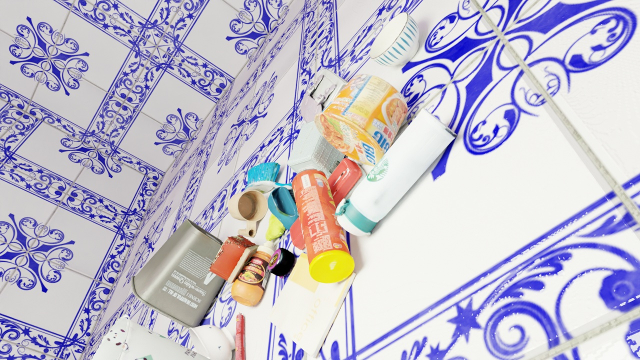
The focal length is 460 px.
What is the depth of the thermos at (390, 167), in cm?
72.3
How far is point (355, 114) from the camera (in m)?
0.783
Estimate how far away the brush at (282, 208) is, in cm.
101.1
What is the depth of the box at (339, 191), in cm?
90.5
